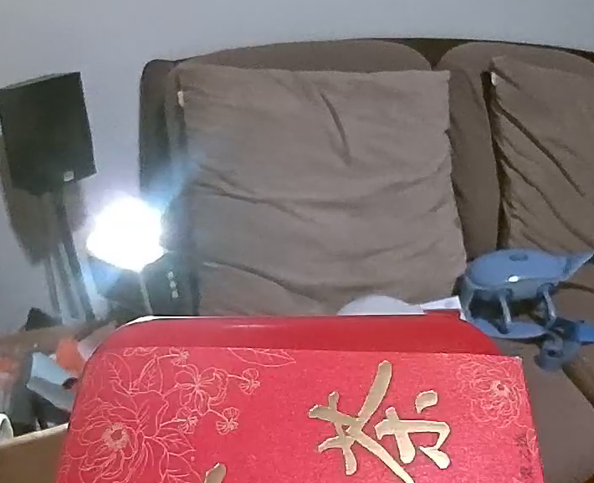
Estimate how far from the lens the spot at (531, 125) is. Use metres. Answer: Around 1.056m
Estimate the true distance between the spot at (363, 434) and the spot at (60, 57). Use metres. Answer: Around 1.182m
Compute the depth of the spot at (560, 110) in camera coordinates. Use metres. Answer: Around 1.063m
